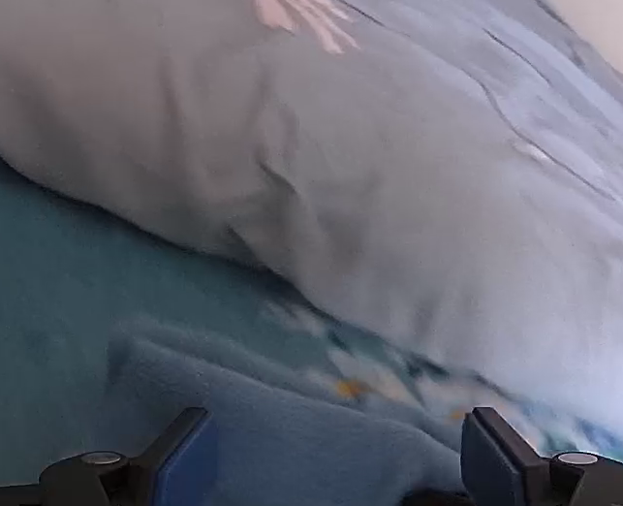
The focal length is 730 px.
At what distance from the camera does the spot at pixel [481, 358] appear in millimetres? Just the number. 341
Can you measure the spot at pixel [509, 458] to the spot at pixel [591, 144] in millimetres? Just the number. 564
Which one is more in the foreground, the spot at pixel [340, 113] or the spot at pixel [591, 144]? spot at pixel [340, 113]
